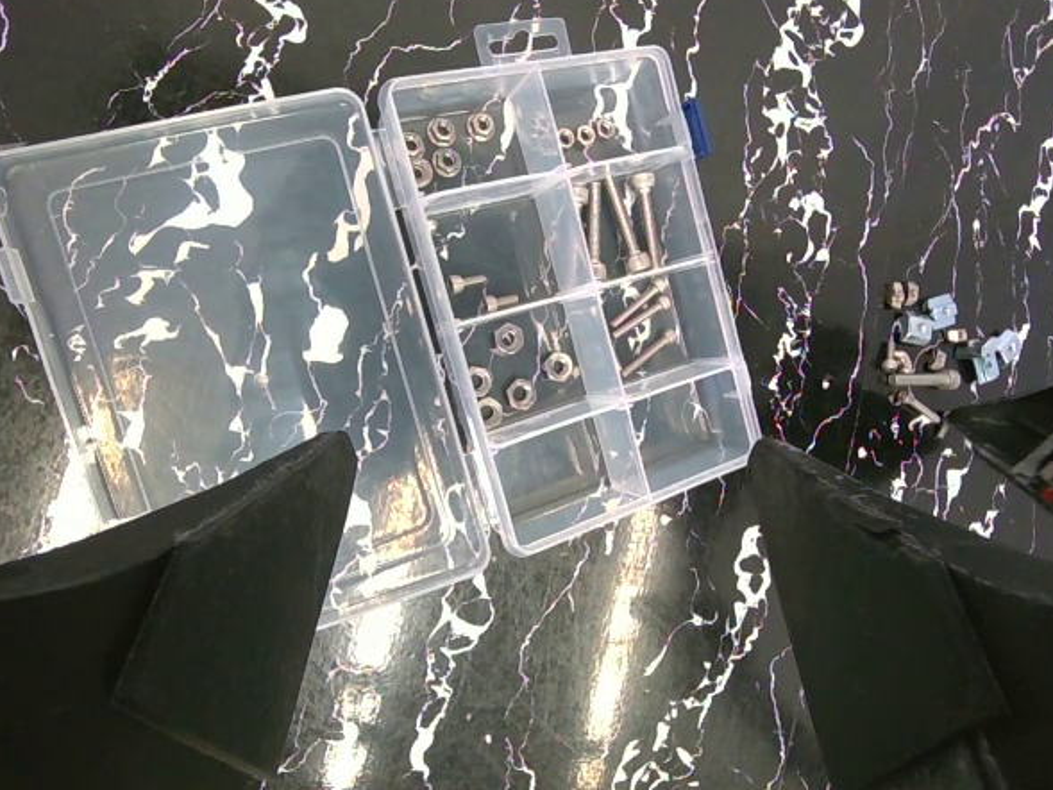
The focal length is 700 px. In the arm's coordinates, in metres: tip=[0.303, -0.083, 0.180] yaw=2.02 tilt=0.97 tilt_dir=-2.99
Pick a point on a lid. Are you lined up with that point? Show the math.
Lid: at (206, 270)
Going straight down, the gripper lands at: (403, 424)
Offset right in the image: about -0.080 m
Offset up in the image: about 0.062 m
Image right, in the arm's axes = (cos(yaw), sin(yaw)) = (cos(2.02), sin(2.02)) = (-0.434, 0.901)
Image up, in the arm's axes = (-sin(yaw), cos(yaw)) = (-0.901, -0.434)
Move = offset right * image right + offset up * image up = -0.080 * (-0.434, 0.901) + 0.062 * (-0.901, -0.434) = (-0.021, -0.099) m
New position = tip + move = (0.303, -0.083) + (-0.021, -0.099) = (0.282, -0.182) m
Length of the move = sqrt((-0.021)^2 + (-0.099)^2) = 0.101 m
Lined up (within 0.02 m)? 0.101 >= 0.02, so no
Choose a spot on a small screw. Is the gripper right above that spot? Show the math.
Small screw: at (667, 338)
Going straight down, the gripper lands at: (403, 424)
Offset right in the image: about 0.132 m
Offset up in the image: about 0.043 m
Image right, in the arm's axes = (cos(yaw), sin(yaw)) = (cos(2.02), sin(2.02)) = (-0.434, 0.901)
Image up, in the arm's axes = (-sin(yaw), cos(yaw)) = (-0.901, -0.434)
Move = offset right * image right + offset up * image up = 0.132 * (-0.434, 0.901) + 0.043 * (-0.901, -0.434) = (-0.096, 0.100) m
New position = tip + move = (0.303, -0.083) + (-0.096, 0.100) = (0.207, 0.017) m
Length of the move = sqrt((-0.096)^2 + 0.100^2) = 0.139 m
Lined up (within 0.02 m)? 0.139 >= 0.02, so no
